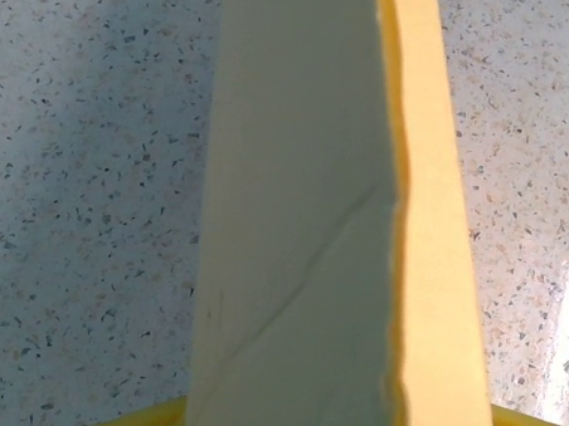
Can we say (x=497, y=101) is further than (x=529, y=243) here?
Yes

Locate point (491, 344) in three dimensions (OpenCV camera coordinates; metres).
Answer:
(0.077, 0.049, 0.173)

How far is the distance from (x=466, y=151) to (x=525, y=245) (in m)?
0.046

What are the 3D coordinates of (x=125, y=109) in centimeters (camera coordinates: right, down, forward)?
(-6.5, -4.2, 21.0)

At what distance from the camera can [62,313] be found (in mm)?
180

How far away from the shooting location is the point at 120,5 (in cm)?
23.0

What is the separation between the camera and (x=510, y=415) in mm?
75

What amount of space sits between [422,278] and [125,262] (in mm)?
146

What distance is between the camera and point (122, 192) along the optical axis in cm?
19.6

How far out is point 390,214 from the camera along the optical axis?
2.48 inches

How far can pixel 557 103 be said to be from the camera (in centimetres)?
21.1

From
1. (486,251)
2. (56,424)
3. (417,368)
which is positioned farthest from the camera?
(486,251)

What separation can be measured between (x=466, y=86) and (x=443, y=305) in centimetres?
17.7

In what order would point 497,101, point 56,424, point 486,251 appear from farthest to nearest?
point 497,101, point 486,251, point 56,424

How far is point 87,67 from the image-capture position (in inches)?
8.58

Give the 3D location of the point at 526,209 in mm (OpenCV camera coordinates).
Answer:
(99, -2, 193)

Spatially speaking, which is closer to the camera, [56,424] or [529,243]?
[56,424]

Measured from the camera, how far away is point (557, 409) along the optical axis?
165 millimetres

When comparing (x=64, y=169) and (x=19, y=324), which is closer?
(x=19, y=324)

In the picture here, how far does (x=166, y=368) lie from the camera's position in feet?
0.564

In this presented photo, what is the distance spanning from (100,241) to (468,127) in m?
0.157

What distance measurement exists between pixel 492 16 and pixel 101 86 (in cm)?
18.0

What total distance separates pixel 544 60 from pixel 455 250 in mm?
196
